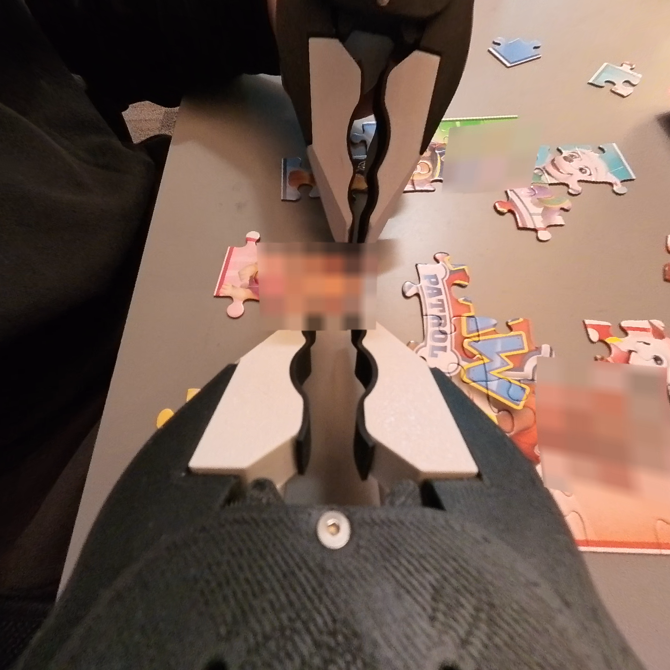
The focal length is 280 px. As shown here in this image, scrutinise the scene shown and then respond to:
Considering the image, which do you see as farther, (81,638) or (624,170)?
(624,170)

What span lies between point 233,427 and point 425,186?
0.215 m

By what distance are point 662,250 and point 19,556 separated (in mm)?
472

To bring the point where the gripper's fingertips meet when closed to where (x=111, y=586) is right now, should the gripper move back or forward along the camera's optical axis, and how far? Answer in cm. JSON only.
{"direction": "back", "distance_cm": 10.7}

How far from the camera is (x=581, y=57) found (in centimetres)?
26.6

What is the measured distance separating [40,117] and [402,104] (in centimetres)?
22.8

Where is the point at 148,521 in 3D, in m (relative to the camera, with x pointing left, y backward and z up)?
(0.036, -0.054, -0.036)

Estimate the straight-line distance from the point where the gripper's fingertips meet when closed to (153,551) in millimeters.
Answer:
121

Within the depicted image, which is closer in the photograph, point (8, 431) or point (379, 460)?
point (379, 460)

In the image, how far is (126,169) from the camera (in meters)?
0.220

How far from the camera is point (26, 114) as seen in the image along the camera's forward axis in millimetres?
174

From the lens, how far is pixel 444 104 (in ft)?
0.474

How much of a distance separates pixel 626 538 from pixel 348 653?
0.170m

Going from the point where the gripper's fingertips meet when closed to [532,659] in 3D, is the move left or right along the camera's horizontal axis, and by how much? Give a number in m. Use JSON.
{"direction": "right", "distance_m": 0.026}

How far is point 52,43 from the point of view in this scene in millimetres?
217

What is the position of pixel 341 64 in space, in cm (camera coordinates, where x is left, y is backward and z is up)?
(-0.3, -13.3, 12.8)

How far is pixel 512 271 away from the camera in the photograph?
18.4 cm

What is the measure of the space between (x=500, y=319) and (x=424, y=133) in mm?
113

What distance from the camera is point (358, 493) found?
0.139 m

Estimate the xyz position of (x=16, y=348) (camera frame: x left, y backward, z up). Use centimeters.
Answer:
(17.6, -15.5, -0.7)

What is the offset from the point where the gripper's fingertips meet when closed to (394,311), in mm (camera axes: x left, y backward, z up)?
(-37, -22, 0)

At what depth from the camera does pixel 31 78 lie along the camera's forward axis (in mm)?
179

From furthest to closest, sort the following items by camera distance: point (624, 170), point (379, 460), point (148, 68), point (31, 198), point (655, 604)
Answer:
point (148, 68) > point (624, 170) > point (31, 198) > point (655, 604) > point (379, 460)

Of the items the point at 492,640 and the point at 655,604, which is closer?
the point at 492,640

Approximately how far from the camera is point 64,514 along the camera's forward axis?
18.6cm

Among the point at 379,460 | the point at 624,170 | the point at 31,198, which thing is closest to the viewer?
the point at 379,460

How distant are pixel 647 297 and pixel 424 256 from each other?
138 millimetres
